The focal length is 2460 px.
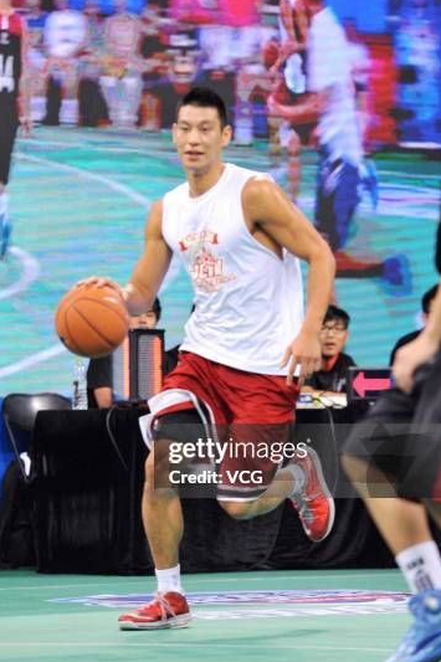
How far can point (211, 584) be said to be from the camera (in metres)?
13.7

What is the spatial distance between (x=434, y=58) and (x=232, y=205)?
9.63m

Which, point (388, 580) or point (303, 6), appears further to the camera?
point (303, 6)

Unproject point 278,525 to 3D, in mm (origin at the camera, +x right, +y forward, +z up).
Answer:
(368, 15510, -1229)

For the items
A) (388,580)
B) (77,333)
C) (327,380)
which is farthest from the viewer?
(327,380)

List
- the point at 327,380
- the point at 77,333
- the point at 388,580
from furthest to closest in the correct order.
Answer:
the point at 327,380 > the point at 388,580 > the point at 77,333

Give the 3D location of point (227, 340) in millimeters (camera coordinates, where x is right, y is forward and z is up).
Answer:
(30, 9956, -40)

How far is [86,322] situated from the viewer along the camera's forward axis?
32.3 feet

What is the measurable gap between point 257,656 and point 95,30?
10424 mm

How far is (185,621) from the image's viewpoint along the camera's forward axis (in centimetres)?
983

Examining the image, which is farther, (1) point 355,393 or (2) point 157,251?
(1) point 355,393

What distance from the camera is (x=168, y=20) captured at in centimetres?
1833

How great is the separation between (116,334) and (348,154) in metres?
9.26

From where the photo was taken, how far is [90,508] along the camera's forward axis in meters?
15.2

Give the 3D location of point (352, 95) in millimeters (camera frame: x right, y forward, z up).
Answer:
(1016, 18991, 1820)

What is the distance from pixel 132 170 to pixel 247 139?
1073 millimetres

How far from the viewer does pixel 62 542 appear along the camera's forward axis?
1541 cm

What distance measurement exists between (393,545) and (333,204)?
40.5 feet

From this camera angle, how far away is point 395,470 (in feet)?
20.9

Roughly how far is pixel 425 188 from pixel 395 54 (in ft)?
3.52

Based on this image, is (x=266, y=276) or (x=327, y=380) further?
(x=327, y=380)

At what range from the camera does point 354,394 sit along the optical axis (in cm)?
1535

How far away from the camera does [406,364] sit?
581 centimetres
